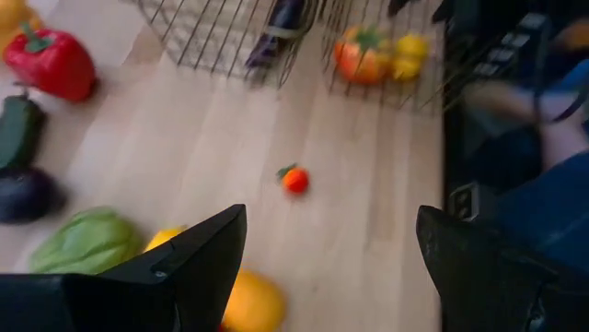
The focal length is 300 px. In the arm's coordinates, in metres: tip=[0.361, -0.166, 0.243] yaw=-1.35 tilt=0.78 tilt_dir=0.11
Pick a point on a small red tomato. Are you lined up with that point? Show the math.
Small red tomato: at (294, 179)
Going straight down, the gripper lands at: (283, 276)
Gap right in the picture ≈ 0.009 m
Gap up in the picture ≈ 0.105 m
Picture right, in the arm's axes = (cos(yaw), sin(yaw)) = (cos(-1.35), sin(-1.35)) = (0.219, -0.976)
Picture up, in the arm's axes = (-sin(yaw), cos(yaw)) = (0.976, 0.219)
Move = gap right × picture right + gap up × picture up = 0.009 × (0.219, -0.976) + 0.105 × (0.976, 0.219) = (0.104, 0.014) m
New position = tip + move = (0.361, -0.166) + (0.104, 0.014) = (0.465, -0.152) m
Distance to move = √(0.104² + 0.014²) = 0.105 m
Lined up (within 0.02 m)? 0.105 ≥ 0.02, so no
